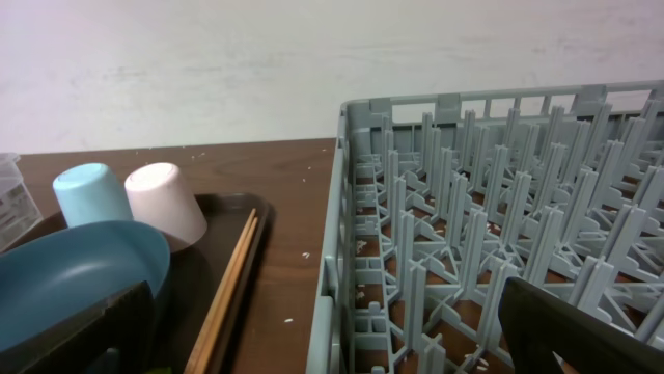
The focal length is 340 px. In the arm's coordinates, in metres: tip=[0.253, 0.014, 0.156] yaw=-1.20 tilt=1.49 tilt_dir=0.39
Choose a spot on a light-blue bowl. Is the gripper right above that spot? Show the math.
Light-blue bowl: pixel (67, 269)
Where the gripper would land: below the picture
Offset right in the picture ≈ -0.296 m
Offset up in the picture ≈ 0.194 m
Picture right, in the arm's axes = (cos(yaw), sin(yaw)) = (cos(-1.20), sin(-1.20)) = (0.362, -0.932)
Picture up, in the arm's axes = (-sin(yaw), cos(yaw)) = (0.932, 0.362)
Move = offset right · picture right + offset up · picture up = -0.296 · (0.362, -0.932) + 0.194 · (0.932, 0.362) = (0.074, 0.346) m
Goal = tip + move = (0.253, 0.014) + (0.074, 0.346) = (0.327, 0.360) m
Length of the move = √(0.074² + 0.346²) = 0.354 m
Lined up (within 0.02 m)? 0.354 ≥ 0.02, so no
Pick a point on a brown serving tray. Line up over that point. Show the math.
Brown serving tray: pixel (199, 263)
Where the gripper would land: below the picture
Offset right in the picture ≈ -0.158 m
Offset up in the picture ≈ 0.203 m
Picture right, in the arm's axes = (cos(yaw), sin(yaw)) = (cos(-1.20), sin(-1.20)) = (0.362, -0.932)
Picture up, in the arm's axes = (-sin(yaw), cos(yaw)) = (0.932, 0.362)
Move = offset right · picture right + offset up · picture up = -0.158 · (0.362, -0.932) + 0.203 · (0.932, 0.362) = (0.132, 0.221) m
Goal = tip + move = (0.253, 0.014) + (0.132, 0.221) = (0.385, 0.235) m
Length of the move = √(0.132² + 0.221²) = 0.257 m
Already lined up (within 0.02 m)? 0.257 ≥ 0.02, so no
